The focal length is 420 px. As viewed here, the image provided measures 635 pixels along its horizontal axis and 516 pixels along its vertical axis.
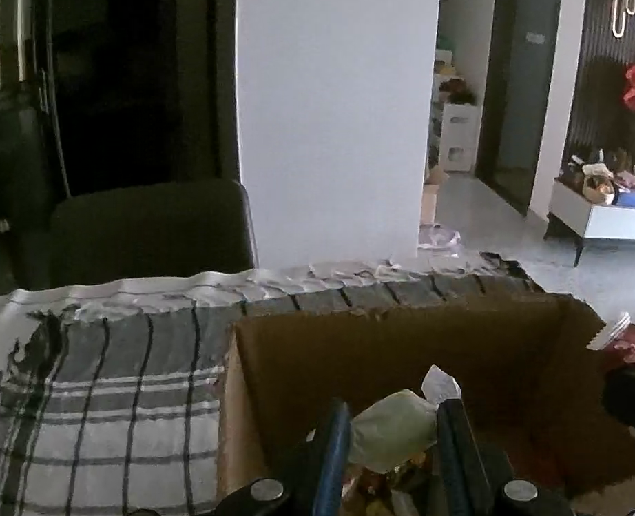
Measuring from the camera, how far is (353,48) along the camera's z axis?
45.25 inches

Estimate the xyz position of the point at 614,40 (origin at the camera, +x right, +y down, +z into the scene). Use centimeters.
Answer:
(158.7, -131.5, 173.4)

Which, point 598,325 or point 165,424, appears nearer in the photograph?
point 598,325

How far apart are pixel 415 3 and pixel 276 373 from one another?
3.997ft

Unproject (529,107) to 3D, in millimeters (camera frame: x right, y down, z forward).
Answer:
(1408, -1086, 2530)

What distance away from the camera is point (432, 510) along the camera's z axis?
25.5 cm

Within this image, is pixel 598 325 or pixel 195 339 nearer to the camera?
pixel 598 325

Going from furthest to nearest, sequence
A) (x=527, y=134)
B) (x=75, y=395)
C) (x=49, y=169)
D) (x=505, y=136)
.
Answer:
(x=505, y=136) > (x=527, y=134) > (x=49, y=169) > (x=75, y=395)

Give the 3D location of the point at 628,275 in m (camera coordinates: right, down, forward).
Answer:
(1.744, 0.056, 1.930)

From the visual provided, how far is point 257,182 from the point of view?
132.2 centimetres

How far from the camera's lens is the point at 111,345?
0.463 metres

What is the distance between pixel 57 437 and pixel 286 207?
3.606 ft

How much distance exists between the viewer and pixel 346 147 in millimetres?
1293

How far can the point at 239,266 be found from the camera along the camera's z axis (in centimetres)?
63.1

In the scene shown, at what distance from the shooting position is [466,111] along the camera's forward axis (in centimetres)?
317.6

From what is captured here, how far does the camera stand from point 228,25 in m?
1.084

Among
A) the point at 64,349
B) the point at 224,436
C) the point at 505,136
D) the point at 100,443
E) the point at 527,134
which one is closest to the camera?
the point at 224,436

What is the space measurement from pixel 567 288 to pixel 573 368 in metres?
1.878

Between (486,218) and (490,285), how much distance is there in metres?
2.225

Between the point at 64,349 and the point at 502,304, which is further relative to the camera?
the point at 64,349

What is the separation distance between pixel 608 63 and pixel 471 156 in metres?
1.580

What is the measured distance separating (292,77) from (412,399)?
3.962 feet

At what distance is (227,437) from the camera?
17.2cm
